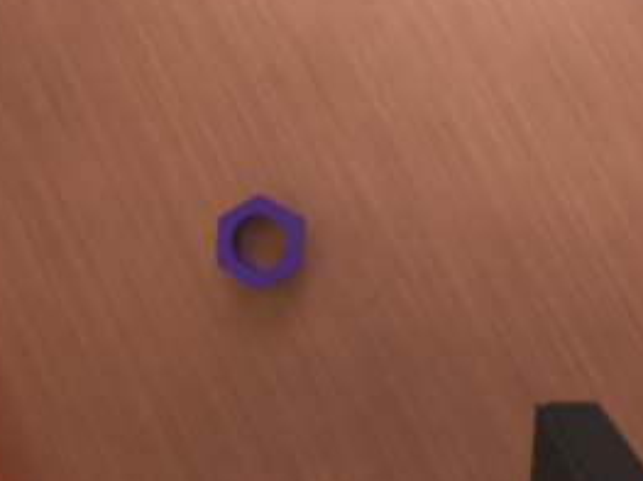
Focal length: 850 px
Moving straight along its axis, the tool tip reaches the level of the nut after 0.071 m.
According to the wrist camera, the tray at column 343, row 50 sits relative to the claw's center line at 0.050 m up.
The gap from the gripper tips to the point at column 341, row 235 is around 0.080 m.
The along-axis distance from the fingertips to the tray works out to 0.092 m.
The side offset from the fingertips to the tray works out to 0.020 m right.
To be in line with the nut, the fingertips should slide 0.006 m left.
